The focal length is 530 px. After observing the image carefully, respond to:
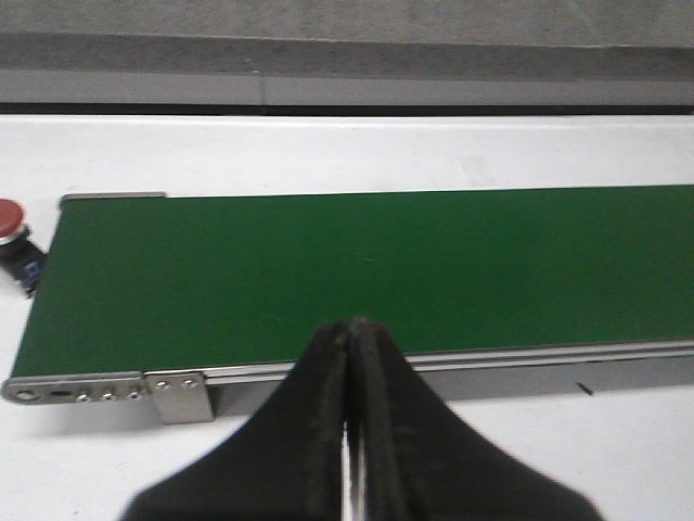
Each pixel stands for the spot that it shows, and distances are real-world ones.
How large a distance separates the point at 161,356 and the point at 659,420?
0.361m

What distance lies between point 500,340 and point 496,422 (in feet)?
0.253

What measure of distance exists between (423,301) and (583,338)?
0.109 m

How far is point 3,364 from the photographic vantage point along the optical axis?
1.278 ft

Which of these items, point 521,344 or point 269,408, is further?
point 521,344

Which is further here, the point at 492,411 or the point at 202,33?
the point at 202,33

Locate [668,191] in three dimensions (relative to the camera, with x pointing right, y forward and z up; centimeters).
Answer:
(27.9, 46.7, 3.9)

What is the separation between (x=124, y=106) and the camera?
1.922 feet

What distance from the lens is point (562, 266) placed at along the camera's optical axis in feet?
1.315

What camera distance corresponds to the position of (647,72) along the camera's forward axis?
2.008 ft

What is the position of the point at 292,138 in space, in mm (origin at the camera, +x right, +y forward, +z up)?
(-61, 585, 108)

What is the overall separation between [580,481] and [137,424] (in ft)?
1.005

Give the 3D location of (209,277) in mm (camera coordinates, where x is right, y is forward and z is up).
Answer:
(-96, 370, -28)

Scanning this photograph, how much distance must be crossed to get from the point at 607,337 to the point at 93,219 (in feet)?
1.225

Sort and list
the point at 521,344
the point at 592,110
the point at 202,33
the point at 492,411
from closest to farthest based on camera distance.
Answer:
the point at 521,344 → the point at 492,411 → the point at 202,33 → the point at 592,110

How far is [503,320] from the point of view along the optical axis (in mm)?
364

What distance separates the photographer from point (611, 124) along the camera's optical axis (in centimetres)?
64.9

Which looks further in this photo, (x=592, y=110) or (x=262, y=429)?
(x=592, y=110)

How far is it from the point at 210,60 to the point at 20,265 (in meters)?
0.269

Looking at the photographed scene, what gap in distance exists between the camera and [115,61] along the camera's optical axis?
0.539 metres

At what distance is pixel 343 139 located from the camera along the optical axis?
59.1 centimetres

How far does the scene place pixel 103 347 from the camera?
0.328 meters

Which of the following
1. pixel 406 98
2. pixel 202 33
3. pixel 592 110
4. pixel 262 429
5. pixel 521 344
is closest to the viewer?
pixel 262 429
